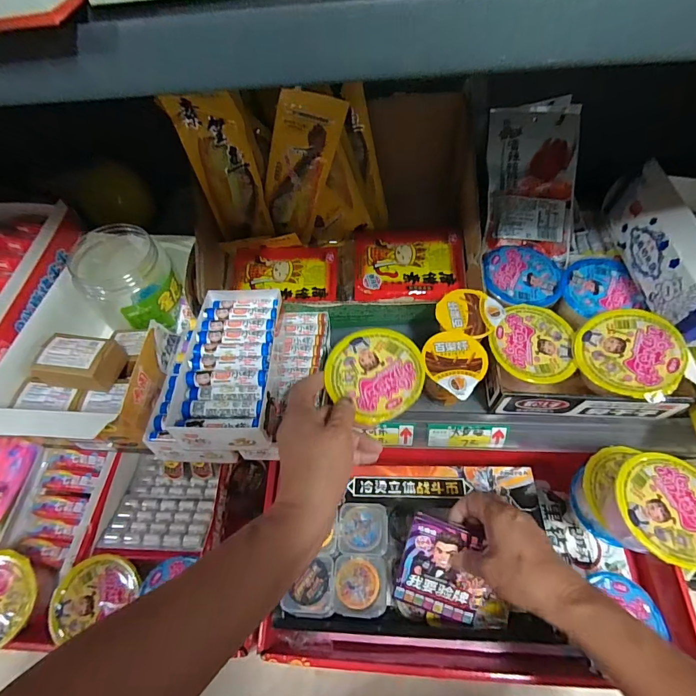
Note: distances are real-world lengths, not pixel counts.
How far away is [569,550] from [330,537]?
0.293 metres

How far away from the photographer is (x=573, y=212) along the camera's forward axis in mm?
511

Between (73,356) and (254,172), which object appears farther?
(254,172)

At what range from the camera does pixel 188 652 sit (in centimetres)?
22.9

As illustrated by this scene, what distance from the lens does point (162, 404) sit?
409 mm

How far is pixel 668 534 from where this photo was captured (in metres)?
0.337

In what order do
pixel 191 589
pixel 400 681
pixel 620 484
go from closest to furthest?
pixel 191 589 → pixel 620 484 → pixel 400 681

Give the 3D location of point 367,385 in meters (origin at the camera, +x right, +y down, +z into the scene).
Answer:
(0.018, 0.036, 0.372)

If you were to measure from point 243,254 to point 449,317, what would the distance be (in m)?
0.304

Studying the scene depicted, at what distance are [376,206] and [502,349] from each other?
0.910 ft

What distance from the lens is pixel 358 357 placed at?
15.22 inches

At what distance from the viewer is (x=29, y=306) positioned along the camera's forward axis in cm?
41.0

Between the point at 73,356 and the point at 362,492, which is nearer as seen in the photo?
the point at 73,356

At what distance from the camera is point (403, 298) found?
459mm

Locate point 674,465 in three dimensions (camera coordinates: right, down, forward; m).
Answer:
(0.304, 0.109, 0.367)

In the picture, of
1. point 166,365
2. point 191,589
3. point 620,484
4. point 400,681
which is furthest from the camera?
point 400,681

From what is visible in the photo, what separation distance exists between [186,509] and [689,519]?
522mm

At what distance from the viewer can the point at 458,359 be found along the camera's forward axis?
39.4 cm

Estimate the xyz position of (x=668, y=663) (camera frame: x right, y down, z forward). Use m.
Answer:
(0.201, 0.198, 0.248)

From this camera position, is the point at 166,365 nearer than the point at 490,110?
Yes

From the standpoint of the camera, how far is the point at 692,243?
0.387 m

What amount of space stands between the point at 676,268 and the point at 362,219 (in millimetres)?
359

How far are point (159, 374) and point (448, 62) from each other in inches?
14.58
